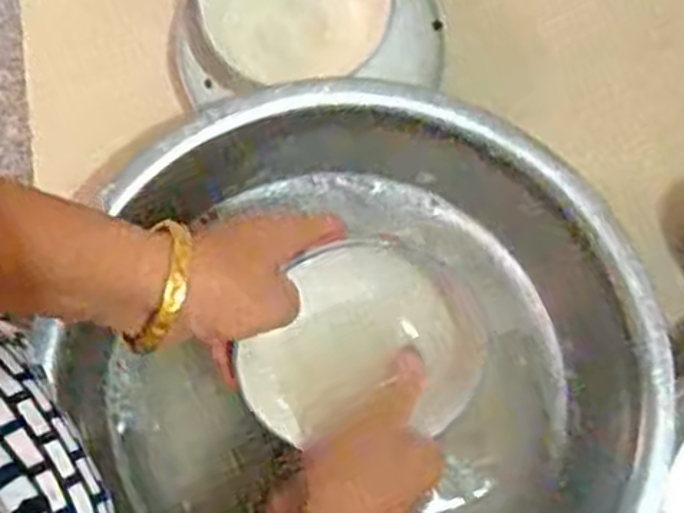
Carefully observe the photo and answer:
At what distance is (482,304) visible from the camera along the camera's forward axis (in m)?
0.630

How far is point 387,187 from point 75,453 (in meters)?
0.286

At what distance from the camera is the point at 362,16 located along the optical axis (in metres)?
0.655

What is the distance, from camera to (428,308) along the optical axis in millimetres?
515

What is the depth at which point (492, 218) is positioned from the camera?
62.8 centimetres

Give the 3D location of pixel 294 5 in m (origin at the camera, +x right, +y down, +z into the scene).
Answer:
(-0.032, -0.166, 0.646)

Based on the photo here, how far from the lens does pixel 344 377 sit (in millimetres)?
498

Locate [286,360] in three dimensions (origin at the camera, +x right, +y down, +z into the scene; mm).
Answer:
(-29, 53, 495)

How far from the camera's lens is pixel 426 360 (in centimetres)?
50.7

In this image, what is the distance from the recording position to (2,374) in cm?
40.9

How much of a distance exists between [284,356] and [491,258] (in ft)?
0.618

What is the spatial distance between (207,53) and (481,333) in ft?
0.835

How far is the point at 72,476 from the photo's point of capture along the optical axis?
412 millimetres

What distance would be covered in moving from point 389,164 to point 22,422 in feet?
1.006

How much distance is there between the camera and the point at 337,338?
0.504 metres

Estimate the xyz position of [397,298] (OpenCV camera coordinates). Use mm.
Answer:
(28, 22, 515)
